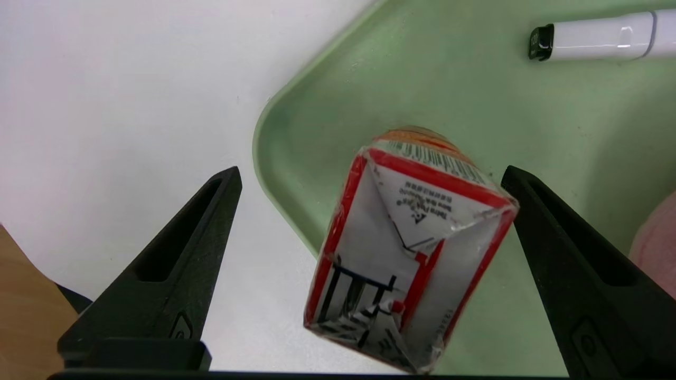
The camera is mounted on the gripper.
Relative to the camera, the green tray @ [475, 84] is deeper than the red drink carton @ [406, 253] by 77 mm.
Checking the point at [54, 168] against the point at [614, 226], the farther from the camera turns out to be the point at [54, 168].
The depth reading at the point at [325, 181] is 168 mm.
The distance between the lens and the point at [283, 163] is 171 mm.
